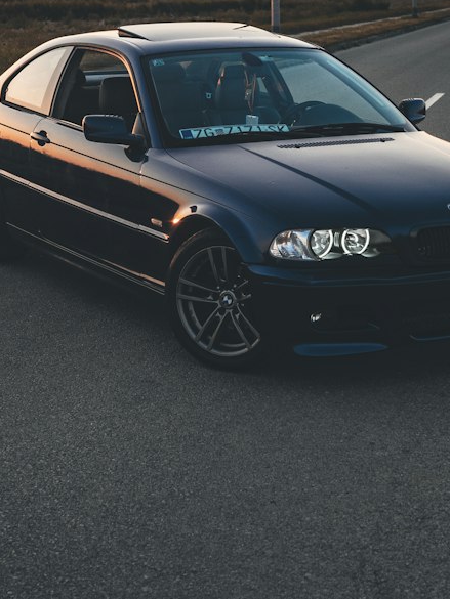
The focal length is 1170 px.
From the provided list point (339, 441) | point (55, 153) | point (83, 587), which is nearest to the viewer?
point (83, 587)

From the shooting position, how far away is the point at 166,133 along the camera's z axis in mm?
5762

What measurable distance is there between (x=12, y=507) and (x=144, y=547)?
0.53 meters

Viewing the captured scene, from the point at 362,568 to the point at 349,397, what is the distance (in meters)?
1.46

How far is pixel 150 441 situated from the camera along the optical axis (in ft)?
14.4

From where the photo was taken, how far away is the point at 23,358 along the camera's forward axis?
5.38 meters

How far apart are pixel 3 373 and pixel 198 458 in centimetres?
132

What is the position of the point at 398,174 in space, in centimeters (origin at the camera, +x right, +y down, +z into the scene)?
(78, -56, 525)

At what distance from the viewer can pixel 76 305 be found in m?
6.31

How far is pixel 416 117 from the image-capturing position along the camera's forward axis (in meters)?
6.48

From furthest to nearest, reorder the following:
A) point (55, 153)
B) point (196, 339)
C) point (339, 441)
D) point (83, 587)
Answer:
1. point (55, 153)
2. point (196, 339)
3. point (339, 441)
4. point (83, 587)

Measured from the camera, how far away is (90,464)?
13.7 ft

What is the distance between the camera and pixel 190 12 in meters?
52.5

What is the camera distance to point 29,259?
290 inches

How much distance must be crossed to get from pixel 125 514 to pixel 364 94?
3.50m

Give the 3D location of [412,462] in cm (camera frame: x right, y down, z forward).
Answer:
(65, 56, 416)

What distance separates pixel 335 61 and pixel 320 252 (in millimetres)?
2349

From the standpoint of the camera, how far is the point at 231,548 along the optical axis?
3.55 m

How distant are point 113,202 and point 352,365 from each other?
4.83 feet

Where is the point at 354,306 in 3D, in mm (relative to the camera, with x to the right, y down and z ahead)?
(523, 27, 4771)

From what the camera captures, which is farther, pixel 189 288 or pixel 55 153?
pixel 55 153

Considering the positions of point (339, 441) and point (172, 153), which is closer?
point (339, 441)

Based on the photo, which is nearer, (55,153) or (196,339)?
(196,339)
